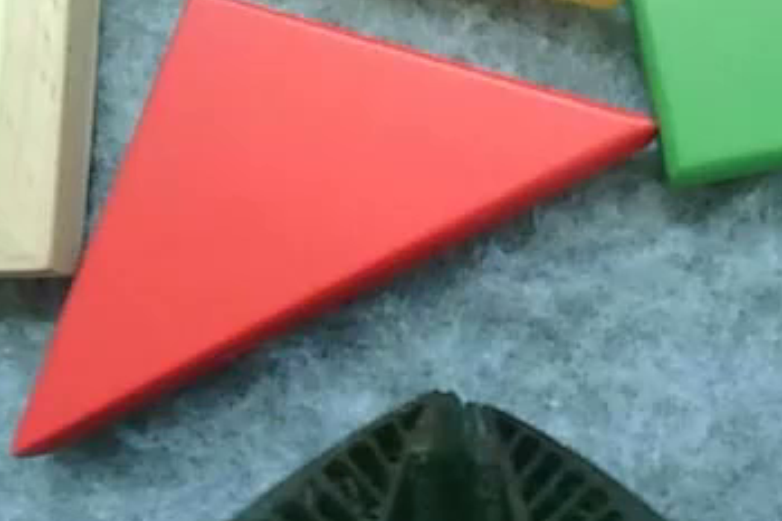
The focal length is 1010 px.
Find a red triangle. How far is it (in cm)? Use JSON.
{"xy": [304, 159], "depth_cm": 13.1}
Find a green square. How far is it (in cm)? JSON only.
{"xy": [780, 48], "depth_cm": 12.8}
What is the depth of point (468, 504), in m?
0.113
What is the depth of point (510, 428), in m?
0.119
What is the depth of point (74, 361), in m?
0.129
